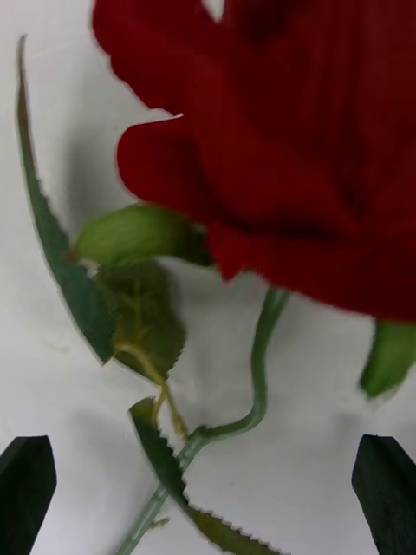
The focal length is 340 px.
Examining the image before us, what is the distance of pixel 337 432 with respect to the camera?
0.131 m

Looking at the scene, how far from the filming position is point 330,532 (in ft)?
0.486

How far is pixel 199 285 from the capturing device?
0.115 meters

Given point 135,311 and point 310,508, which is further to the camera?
point 310,508

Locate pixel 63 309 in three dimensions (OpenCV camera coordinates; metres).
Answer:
(-0.051, 0.011, 0.121)

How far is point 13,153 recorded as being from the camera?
0.342 ft

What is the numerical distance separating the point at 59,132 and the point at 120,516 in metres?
0.161

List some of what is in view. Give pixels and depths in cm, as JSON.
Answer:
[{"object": "thin green stem", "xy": [256, 365], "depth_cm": 12.3}]

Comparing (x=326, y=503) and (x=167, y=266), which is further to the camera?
(x=326, y=503)

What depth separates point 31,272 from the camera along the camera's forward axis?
0.117m

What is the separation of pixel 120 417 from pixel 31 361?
4.1cm

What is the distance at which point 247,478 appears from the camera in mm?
141

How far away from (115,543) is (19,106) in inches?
7.38

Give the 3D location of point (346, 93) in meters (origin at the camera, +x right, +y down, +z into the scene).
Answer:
(0.038, -0.051, 0.092)

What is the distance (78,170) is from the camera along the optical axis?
0.105 m

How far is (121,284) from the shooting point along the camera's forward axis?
0.370 ft

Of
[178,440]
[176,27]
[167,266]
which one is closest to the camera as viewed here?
[176,27]

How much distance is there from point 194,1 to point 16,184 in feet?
0.243
